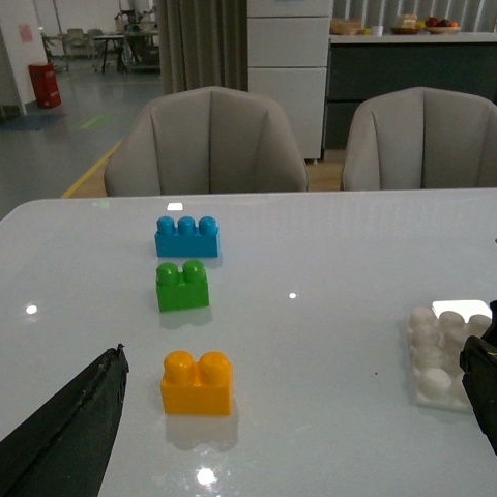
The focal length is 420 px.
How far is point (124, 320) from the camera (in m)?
0.52
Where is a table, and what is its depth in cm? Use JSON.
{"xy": [328, 268], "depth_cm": 61.8}
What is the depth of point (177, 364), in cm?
36.4
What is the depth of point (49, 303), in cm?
55.6
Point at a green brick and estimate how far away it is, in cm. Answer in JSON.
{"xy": [183, 286], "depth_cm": 51.2}
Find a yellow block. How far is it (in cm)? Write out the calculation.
Location: (197, 383)
Edges: (161, 383), (232, 383)
Span in pixels = 232 - 161 = 71 px
Actual span: about 6.4 cm
Distance from the camera = focal length * actual span / span in pixels = 420 * 6.4 / 71 = 37.9 cm
